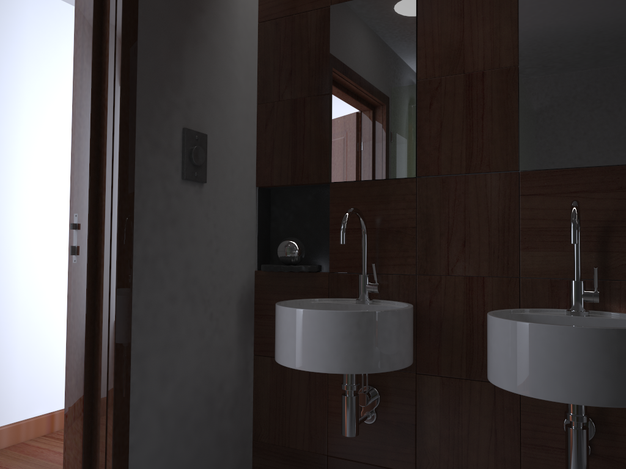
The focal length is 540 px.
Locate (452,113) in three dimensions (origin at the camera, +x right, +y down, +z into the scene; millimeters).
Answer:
(443, -383, 1719)

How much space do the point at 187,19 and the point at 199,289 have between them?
2.84 feet

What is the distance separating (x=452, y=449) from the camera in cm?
168

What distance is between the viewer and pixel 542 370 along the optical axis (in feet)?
3.93

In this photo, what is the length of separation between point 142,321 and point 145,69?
728mm

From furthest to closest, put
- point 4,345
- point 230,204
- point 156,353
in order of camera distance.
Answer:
point 4,345, point 230,204, point 156,353

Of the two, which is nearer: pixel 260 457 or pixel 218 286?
pixel 218 286

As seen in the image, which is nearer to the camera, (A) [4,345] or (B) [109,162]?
(B) [109,162]

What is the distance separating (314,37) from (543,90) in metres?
0.82

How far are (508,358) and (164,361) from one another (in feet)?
3.20

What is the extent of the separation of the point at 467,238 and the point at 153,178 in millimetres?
968

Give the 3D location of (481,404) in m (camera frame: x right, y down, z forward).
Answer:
(0.51, 0.52, 1.65)

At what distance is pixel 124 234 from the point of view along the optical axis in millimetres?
1491

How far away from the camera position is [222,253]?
73.9 inches

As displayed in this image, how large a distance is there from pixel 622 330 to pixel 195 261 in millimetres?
1206

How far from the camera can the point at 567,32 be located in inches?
61.7

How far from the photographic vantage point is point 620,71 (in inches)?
59.1

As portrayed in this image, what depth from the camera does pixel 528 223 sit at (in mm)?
1603

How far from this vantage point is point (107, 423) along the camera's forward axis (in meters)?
1.46

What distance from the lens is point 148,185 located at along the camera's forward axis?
157cm

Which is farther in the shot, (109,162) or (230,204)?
(230,204)

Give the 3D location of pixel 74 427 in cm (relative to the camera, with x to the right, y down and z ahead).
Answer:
(-65, 52, 147)

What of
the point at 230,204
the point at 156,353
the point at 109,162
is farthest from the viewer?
the point at 230,204
